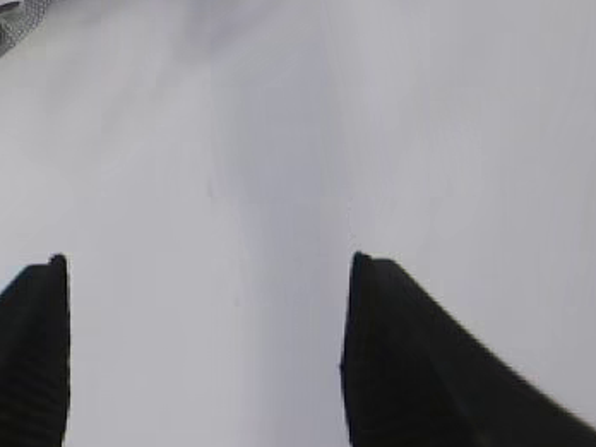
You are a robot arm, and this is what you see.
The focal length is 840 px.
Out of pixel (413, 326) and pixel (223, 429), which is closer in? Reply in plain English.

Between pixel (223, 429) and pixel (413, 326), the nearer to the camera turns out to be pixel (413, 326).

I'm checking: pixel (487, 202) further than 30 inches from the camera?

No

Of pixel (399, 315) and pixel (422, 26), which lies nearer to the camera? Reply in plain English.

Between pixel (422, 26) and pixel (399, 315), the nearer to the camera turns out to be pixel (399, 315).

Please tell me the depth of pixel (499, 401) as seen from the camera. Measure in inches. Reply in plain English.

In camera coordinates, pixel (499, 401) has a depth of 3.4 inches.

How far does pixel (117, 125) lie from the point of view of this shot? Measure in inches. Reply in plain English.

The distance between the lens and pixel (117, 125) is 18.2 inches.

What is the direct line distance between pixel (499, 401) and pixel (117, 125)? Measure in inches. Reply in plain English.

The 3D distance between pixel (499, 401) and pixel (117, 125) comes to 15.8 inches.

